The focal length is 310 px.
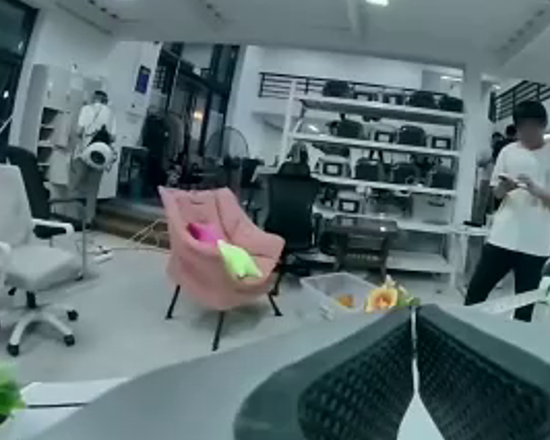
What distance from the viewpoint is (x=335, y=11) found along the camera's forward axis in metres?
3.070

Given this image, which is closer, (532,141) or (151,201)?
(532,141)

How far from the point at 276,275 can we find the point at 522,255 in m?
2.122

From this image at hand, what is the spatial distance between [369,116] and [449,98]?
102.4 centimetres

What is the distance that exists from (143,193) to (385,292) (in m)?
5.747

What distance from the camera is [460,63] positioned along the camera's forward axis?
3075 mm

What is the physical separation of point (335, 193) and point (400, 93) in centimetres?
137.0

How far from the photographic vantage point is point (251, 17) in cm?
373.6

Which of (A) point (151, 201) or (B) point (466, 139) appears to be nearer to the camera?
(B) point (466, 139)

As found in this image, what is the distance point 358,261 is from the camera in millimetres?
3149

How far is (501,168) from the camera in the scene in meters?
1.455

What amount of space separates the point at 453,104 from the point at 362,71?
94.75 inches

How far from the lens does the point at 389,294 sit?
534mm

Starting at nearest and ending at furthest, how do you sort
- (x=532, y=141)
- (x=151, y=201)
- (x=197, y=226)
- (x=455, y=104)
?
1. (x=532, y=141)
2. (x=197, y=226)
3. (x=455, y=104)
4. (x=151, y=201)

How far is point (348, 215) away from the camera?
11.180 ft

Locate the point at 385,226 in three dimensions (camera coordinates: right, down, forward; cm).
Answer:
(109.3, 8.8, 307.8)

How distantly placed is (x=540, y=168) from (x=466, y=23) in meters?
2.336

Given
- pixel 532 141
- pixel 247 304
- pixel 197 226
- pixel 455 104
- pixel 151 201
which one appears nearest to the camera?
pixel 532 141

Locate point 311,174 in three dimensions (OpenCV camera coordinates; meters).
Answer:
(0.375, -0.486, 3.422)

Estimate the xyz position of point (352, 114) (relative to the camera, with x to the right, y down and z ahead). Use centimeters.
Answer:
(87.8, -126.4, 357.0)

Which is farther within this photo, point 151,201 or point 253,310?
point 151,201

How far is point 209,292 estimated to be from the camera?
2094 millimetres

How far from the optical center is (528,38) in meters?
2.127
